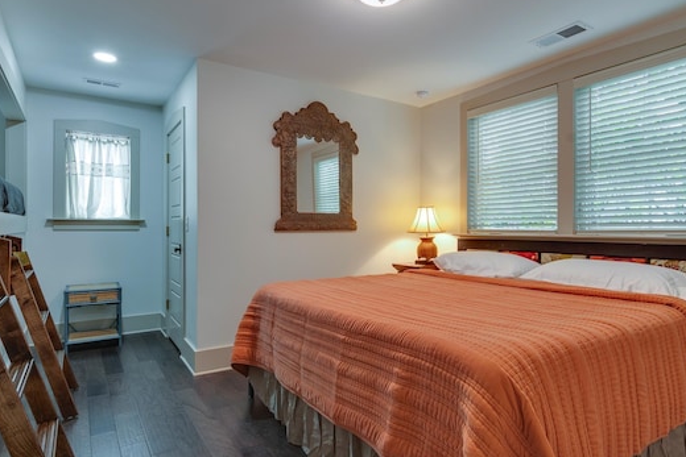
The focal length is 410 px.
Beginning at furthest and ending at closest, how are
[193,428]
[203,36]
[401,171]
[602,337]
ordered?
[401,171] → [203,36] → [193,428] → [602,337]

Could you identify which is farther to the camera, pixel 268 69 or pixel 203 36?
pixel 268 69

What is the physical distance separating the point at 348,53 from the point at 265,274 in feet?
6.31

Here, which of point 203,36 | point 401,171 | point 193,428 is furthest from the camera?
point 401,171

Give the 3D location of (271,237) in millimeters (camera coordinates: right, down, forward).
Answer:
(-625, 79, 3535)

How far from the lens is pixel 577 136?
3130mm

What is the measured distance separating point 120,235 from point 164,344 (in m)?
1.23

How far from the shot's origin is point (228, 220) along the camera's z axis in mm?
3319

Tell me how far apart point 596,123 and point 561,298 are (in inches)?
64.3

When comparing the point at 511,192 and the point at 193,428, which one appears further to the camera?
the point at 511,192

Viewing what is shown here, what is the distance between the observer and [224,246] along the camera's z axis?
331 cm

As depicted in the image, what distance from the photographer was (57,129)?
3.87m

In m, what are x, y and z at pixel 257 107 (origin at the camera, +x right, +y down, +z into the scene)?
(-0.73, -1.04, 3.45)

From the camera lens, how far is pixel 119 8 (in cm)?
244

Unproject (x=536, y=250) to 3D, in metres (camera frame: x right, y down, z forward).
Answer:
(1.57, 0.18, 3.34)

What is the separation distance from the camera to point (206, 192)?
321 centimetres

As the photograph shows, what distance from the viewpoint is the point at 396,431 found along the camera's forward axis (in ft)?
4.38

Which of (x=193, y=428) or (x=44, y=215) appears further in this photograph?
(x=44, y=215)

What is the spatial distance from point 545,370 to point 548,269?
1689 mm

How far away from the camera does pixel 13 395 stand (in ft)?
4.31

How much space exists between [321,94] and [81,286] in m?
2.94

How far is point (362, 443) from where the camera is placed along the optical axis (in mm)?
1576

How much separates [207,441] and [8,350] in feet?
3.33
